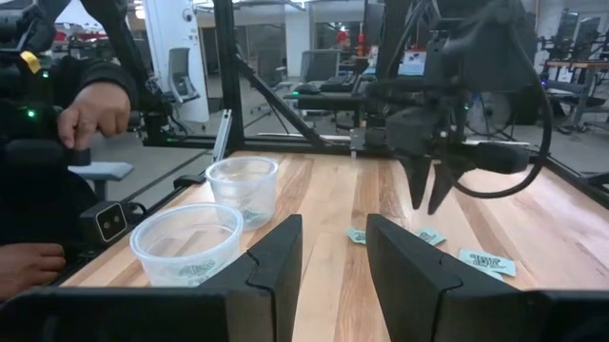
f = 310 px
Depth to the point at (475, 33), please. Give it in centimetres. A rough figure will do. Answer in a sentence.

In this image, the depth of the point at (475, 33) is roughly 27 cm.

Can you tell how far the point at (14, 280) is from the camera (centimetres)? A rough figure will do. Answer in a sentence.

The point at (14, 280) sits 36 cm from the camera.

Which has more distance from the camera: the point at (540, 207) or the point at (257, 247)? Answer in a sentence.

Ranking the point at (257, 247) and the point at (540, 207) by depth, the farther comes out as the point at (540, 207).

